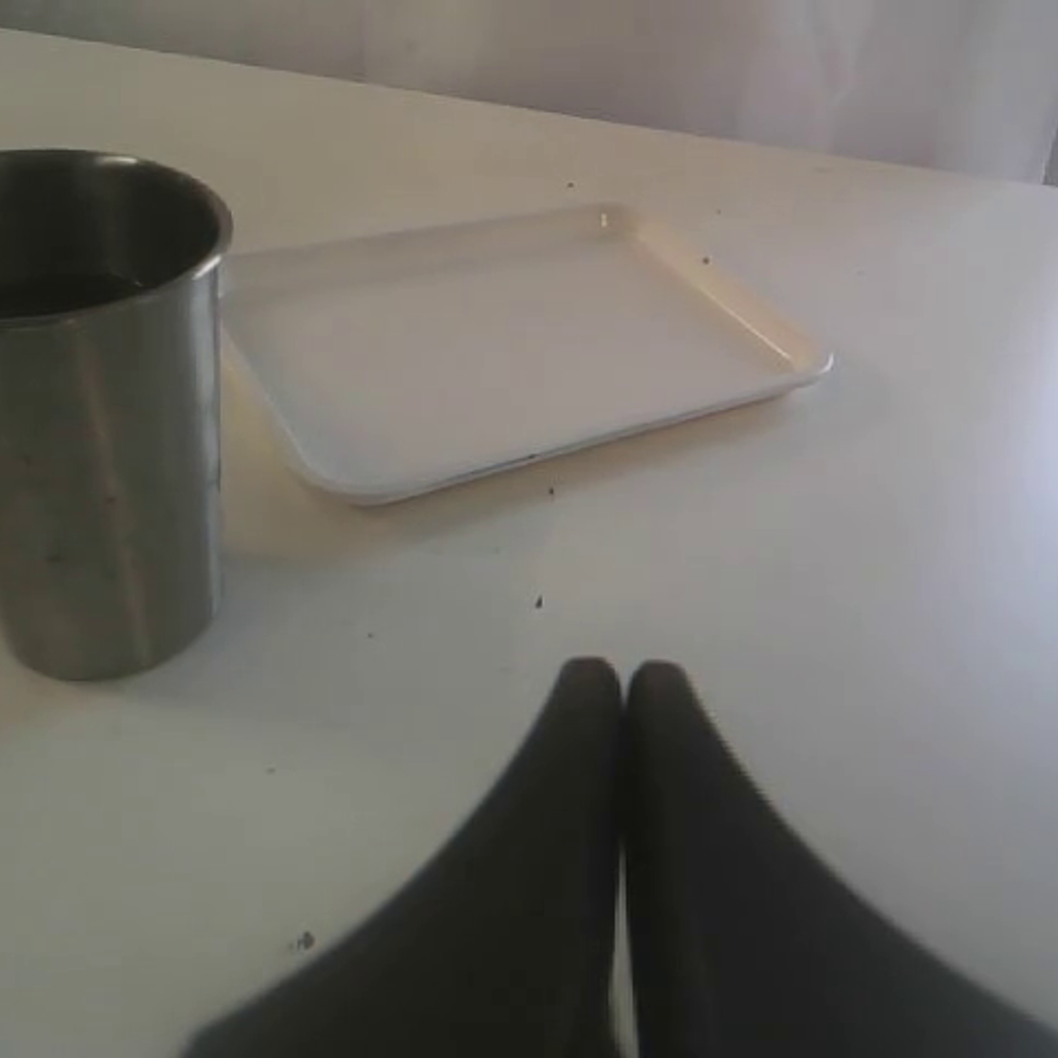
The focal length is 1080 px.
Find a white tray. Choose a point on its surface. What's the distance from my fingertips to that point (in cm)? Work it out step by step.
Where the fingertips would meet: pixel (626, 785), depth ≈ 12.0 cm
White tray: pixel (430, 358), depth ≈ 45.9 cm
Ahead = object depth − fingertip depth = 45.9 − 12.0 = 33.9 cm
Right of the fingertips ≈ -7.8 cm
Down from the fingertips ≈ -8.5 cm
Distance = √(ahead² + right² + down²) = √(33.9² + (-7.8)² + (-8.5)²) = 35.8 cm
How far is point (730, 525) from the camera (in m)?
0.393
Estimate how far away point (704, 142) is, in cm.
71.9
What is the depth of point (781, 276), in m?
0.568
